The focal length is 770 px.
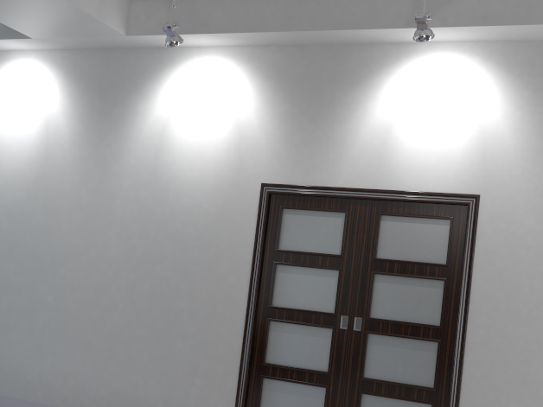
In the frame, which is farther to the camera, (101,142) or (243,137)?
(101,142)

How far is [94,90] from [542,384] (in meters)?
4.57

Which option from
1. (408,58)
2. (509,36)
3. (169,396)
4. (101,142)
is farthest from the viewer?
(101,142)

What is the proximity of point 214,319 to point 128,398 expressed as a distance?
104 cm

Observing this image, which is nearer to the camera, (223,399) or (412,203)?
(412,203)

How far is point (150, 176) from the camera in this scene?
6.69 metres

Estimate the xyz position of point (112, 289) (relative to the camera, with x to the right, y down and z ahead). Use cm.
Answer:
(-136, 74, 668)

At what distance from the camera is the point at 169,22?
21.3 ft

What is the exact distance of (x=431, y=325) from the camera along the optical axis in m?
5.47

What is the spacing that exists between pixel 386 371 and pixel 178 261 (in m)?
1.99

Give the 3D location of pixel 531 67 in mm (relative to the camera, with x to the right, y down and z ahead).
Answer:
(1860, -973, 5437)

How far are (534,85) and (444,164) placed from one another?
838 mm

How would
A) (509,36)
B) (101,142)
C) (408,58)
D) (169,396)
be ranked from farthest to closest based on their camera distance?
(101,142) > (169,396) > (408,58) > (509,36)

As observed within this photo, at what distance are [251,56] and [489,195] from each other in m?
2.32

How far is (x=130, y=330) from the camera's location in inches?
257

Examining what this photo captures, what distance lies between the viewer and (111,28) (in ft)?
21.3

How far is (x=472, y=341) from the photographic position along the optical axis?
5312 millimetres

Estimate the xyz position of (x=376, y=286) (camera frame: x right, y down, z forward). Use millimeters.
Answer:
(791, 625, 5717)

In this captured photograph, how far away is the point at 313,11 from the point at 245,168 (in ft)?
4.42

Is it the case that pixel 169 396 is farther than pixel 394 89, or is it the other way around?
pixel 169 396

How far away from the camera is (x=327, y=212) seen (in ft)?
19.6

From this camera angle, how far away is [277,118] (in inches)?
246

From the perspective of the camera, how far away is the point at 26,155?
24.0 feet
